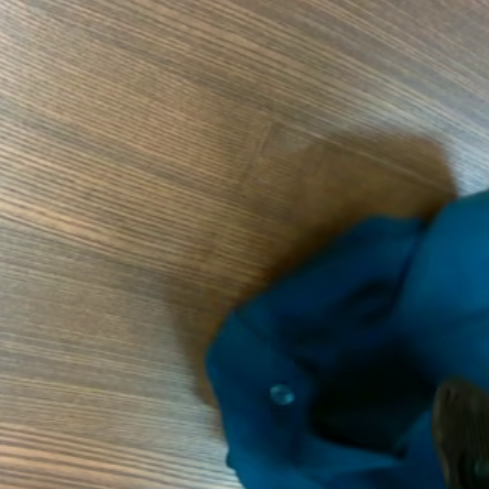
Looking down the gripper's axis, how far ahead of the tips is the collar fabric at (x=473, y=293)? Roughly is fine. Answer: 12 centimetres.
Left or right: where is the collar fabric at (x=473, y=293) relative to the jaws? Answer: right
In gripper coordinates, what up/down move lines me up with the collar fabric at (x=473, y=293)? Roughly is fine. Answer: Down: 6 centimetres.
